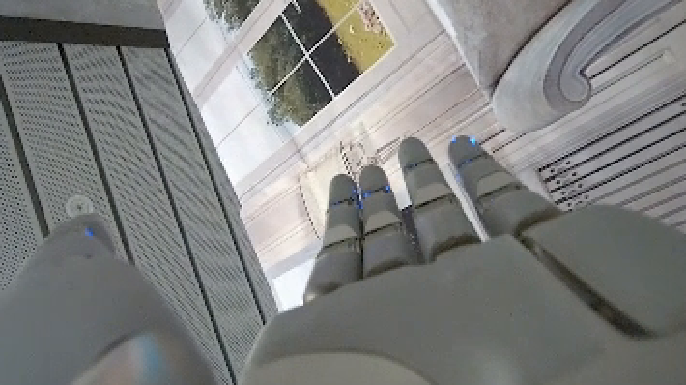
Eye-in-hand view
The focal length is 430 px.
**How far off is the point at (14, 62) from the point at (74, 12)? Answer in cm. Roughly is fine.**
25 centimetres

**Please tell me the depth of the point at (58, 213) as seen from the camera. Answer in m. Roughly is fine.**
1.25 metres

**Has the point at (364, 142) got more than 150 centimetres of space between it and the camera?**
no

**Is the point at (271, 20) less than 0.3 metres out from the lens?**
no

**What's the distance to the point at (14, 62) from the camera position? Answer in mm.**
1258 millimetres

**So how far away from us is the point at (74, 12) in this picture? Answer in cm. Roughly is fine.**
138 centimetres

